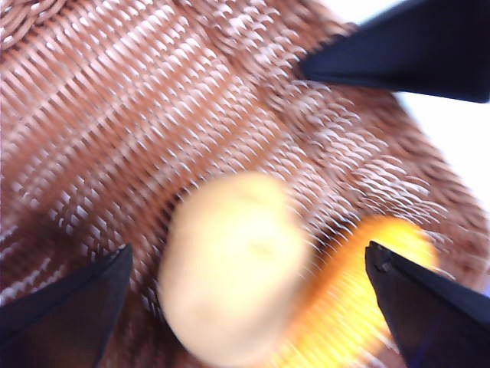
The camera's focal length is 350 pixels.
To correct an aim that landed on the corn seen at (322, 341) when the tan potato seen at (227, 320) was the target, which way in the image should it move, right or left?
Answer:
Left.
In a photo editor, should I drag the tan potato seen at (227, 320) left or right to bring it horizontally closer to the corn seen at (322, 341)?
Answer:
Right.
